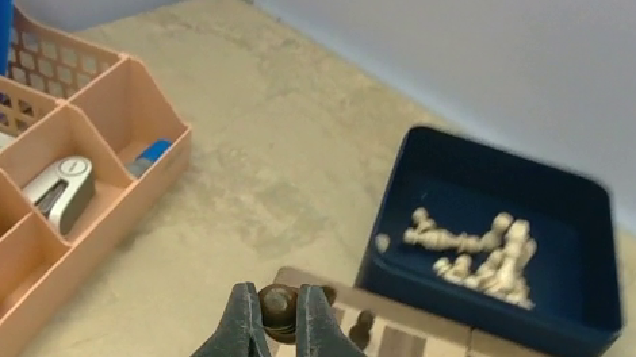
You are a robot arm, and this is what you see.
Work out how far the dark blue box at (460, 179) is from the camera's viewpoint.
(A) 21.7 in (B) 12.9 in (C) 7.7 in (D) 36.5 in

A

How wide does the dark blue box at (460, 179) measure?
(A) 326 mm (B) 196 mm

B

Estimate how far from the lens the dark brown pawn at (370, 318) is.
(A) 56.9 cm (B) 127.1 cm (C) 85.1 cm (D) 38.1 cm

D

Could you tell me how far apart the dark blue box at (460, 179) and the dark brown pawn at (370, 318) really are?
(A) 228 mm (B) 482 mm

A

